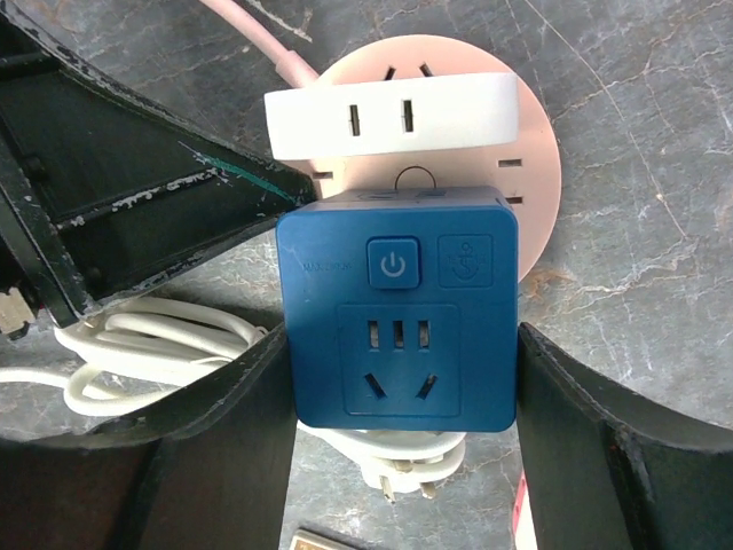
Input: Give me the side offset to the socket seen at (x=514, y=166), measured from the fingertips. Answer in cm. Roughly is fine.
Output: About 4 centimetres to the right, I think.
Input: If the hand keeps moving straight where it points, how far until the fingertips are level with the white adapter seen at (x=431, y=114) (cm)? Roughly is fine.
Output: 4 centimetres or so.
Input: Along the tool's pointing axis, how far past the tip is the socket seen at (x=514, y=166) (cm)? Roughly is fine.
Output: Around 5 centimetres forward.
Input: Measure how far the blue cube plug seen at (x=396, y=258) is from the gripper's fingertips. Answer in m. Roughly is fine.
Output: The gap is 0.04 metres.
